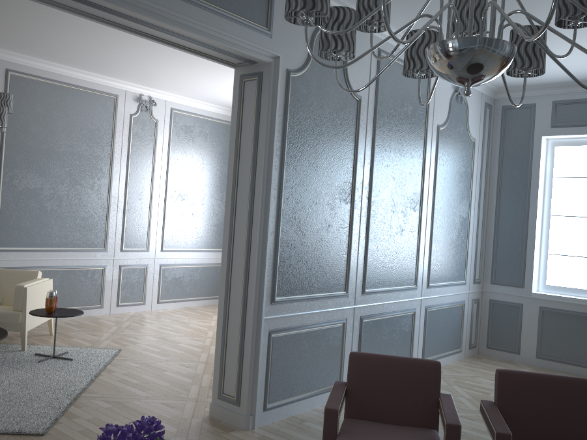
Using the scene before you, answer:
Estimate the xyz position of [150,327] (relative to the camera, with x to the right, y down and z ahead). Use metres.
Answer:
(-1.54, 1.16, 6.21)

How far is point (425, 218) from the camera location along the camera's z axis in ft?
16.4

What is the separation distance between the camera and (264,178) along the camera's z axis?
3436mm

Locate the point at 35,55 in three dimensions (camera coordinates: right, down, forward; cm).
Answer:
(-261, -166, 581)

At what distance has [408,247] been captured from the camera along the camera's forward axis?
189 inches

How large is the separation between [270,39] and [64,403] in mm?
2594

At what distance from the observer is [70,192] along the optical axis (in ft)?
20.8

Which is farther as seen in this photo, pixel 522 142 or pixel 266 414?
pixel 522 142

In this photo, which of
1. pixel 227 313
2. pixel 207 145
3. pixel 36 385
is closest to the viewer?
pixel 227 313

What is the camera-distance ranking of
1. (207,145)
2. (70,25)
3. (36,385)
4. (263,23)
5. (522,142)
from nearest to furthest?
1. (263,23)
2. (36,385)
3. (70,25)
4. (522,142)
5. (207,145)

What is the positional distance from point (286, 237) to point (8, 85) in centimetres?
385

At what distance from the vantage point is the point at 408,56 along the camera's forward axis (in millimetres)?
1942

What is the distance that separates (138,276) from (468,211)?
3.96 m

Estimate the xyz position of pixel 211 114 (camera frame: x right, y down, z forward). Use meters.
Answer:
(-1.12, -1.44, 7.85)

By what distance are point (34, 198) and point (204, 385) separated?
3.09 metres

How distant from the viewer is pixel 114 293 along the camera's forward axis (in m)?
6.86

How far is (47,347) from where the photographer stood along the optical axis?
16.4 feet

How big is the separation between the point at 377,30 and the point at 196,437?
2.43 metres

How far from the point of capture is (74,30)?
4.88 metres

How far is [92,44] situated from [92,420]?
3.43 metres

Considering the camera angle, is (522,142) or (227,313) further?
(522,142)

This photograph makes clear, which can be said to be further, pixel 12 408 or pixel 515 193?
pixel 515 193

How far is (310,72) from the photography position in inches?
145
